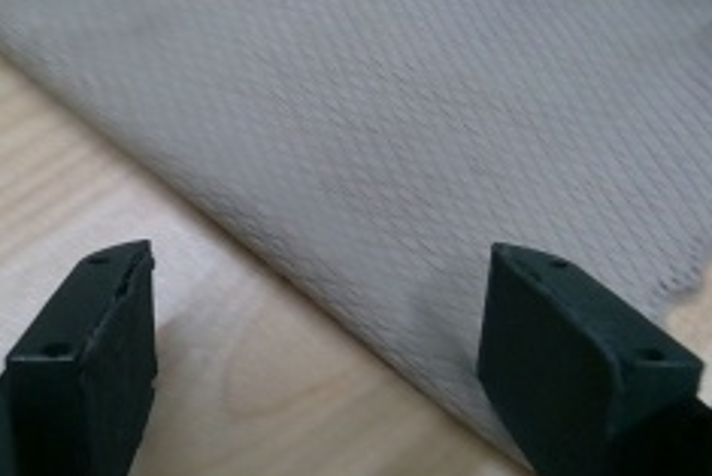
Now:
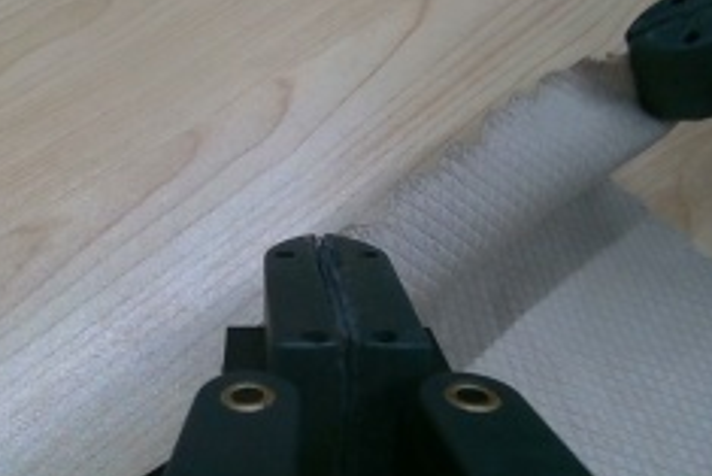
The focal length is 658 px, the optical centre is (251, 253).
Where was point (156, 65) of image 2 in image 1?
out of view
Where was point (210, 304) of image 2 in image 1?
out of view
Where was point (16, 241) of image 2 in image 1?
out of view
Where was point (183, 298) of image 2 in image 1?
out of view
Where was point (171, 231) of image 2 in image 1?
out of view
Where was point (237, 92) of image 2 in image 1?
out of view
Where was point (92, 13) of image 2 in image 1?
out of view
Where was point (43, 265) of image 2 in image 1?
out of view
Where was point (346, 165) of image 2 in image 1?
out of view
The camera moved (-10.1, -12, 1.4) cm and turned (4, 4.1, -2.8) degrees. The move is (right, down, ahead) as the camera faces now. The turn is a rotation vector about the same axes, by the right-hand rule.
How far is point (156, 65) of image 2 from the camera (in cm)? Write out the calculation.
Match in image 1: out of view, so can't triangulate
Depth ≈ 18.9 cm
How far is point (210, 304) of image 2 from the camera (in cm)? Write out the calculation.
Match in image 1: out of view, so can't triangulate
Depth ≈ 15.4 cm
